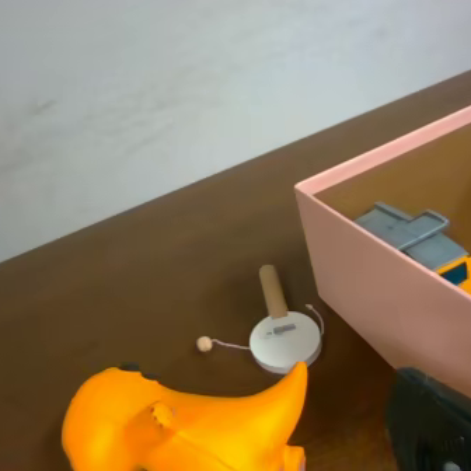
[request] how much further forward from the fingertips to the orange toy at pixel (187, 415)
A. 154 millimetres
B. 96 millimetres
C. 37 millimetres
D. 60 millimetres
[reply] B
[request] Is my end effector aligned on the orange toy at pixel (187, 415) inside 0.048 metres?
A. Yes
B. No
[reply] B
